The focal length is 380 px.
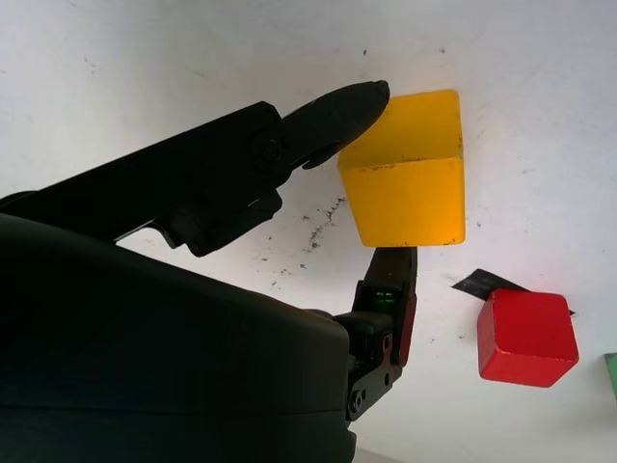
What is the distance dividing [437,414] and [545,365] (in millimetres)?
298

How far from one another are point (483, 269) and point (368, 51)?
0.162m

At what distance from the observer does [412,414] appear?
0.505 m

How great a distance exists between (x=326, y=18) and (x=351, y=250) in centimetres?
14.9

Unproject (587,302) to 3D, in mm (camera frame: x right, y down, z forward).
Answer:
(184, 47, 255)

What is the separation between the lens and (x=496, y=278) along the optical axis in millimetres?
254

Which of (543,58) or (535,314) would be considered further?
(535,314)

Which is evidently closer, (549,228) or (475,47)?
(475,47)

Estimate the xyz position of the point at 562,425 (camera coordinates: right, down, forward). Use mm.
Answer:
(282, 222, 430)

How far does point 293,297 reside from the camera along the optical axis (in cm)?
32.9

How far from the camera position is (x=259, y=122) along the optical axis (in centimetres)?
9.1

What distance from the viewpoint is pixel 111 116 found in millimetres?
214

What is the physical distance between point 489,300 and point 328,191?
0.467 feet

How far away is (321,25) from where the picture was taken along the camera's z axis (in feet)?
0.504

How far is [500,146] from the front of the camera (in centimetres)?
17.9

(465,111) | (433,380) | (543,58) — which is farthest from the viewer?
(433,380)

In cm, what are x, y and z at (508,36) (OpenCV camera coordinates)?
(7.3, -7.5, 14.3)

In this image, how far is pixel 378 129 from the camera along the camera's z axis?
6.18 inches

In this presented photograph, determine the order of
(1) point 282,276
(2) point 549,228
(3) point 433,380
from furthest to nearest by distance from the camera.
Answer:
1. (3) point 433,380
2. (1) point 282,276
3. (2) point 549,228

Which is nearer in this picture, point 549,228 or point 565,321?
point 549,228

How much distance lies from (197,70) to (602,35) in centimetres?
16.7

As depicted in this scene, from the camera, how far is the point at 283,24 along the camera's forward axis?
156mm

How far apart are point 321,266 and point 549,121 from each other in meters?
0.172
